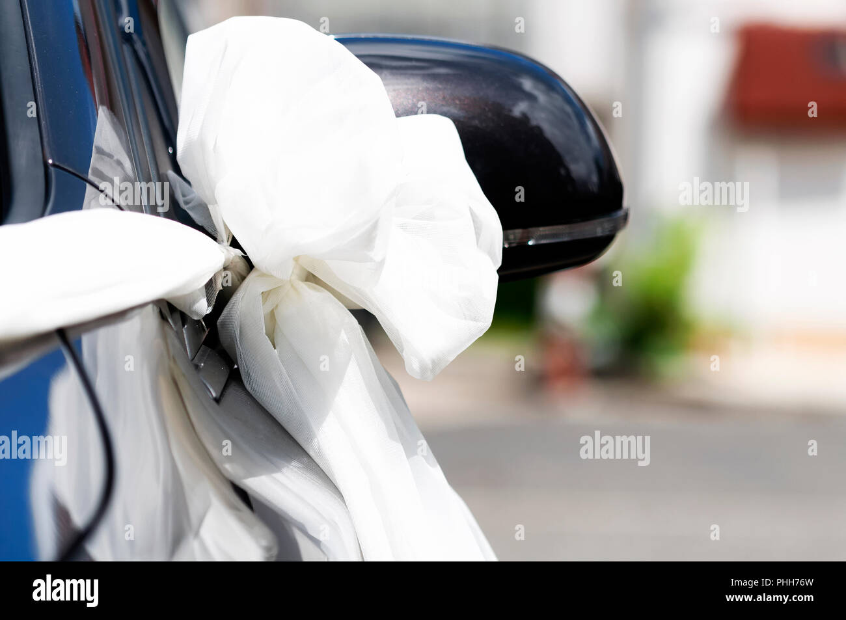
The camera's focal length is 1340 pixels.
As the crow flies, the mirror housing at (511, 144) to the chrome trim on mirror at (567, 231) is 3 inches.
